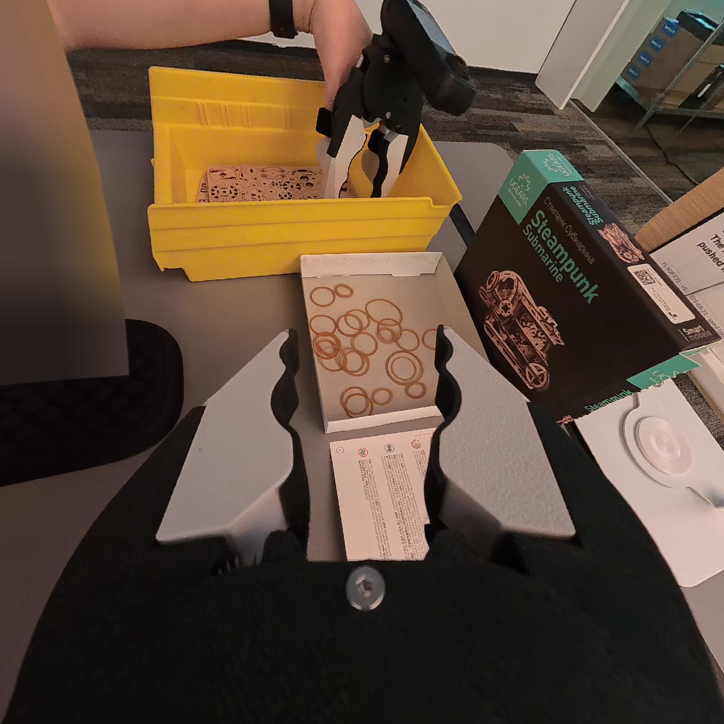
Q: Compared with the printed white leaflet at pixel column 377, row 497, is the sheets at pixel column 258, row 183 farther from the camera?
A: Yes.
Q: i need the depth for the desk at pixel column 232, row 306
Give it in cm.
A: 34.7 cm.
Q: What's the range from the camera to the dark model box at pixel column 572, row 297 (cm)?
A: 24.1 cm.
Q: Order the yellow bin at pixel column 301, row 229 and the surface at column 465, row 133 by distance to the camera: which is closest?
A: The yellow bin at pixel column 301, row 229.
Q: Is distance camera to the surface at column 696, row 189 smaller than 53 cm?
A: Yes.
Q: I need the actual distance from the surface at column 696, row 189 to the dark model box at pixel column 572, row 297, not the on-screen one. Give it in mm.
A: 126 mm.
